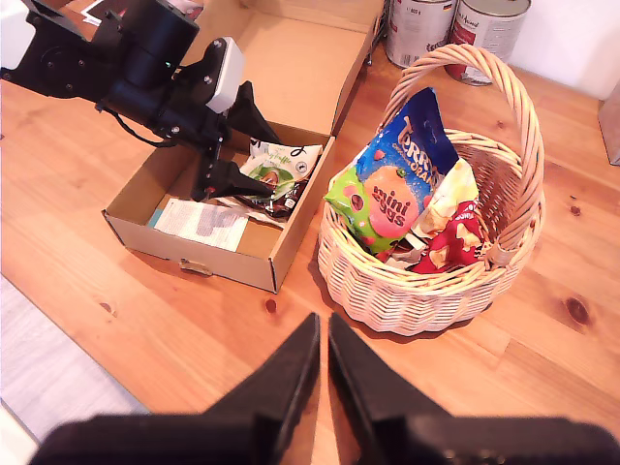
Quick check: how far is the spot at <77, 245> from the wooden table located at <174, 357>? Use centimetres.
19.6 centimetres.
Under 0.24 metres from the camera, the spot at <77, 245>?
No.
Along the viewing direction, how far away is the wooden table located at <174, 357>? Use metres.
0.441 metres.
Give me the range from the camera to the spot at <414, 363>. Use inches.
17.3 inches.
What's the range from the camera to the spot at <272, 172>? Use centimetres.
53.7 centimetres.
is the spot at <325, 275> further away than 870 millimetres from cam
No.
